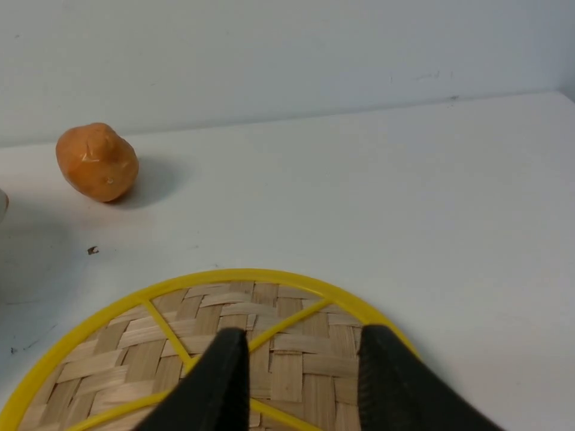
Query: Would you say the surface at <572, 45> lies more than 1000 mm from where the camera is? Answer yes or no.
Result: No.
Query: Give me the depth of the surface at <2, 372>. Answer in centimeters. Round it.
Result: I'd estimate 33 cm.
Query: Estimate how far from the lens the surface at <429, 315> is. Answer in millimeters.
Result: Maybe 332 mm.
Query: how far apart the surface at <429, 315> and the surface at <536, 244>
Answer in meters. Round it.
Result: Looks like 0.10 m.
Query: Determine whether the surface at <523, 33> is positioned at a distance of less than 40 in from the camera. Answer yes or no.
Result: Yes.
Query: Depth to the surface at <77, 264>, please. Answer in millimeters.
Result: Close to 405 mm.
